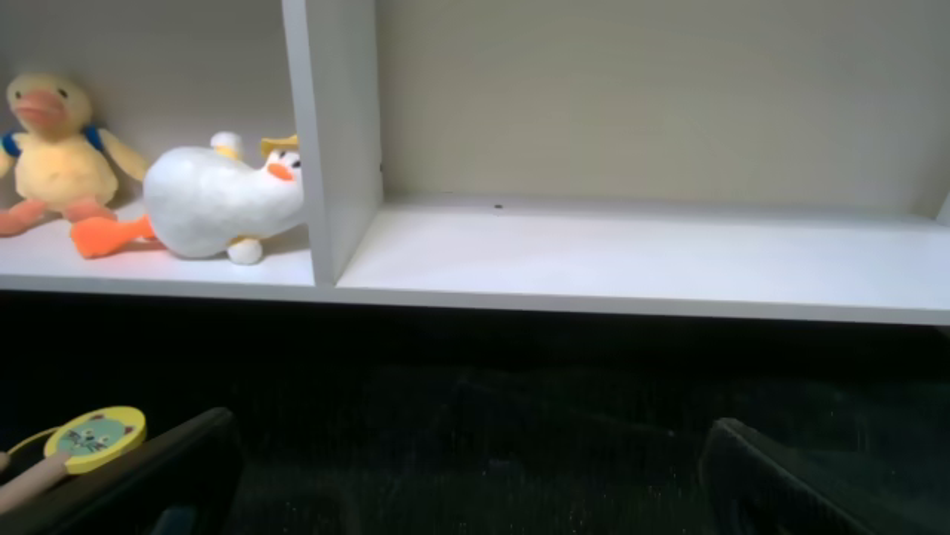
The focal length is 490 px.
TCP to the white goose plush near <215, 201> along tool axis: 228 millimetres.
the white goose plush near <215, 201> left-right relation to gripper: Left.
the yellow duck plush near <54, 149> distance (gripper tips): 446 millimetres.
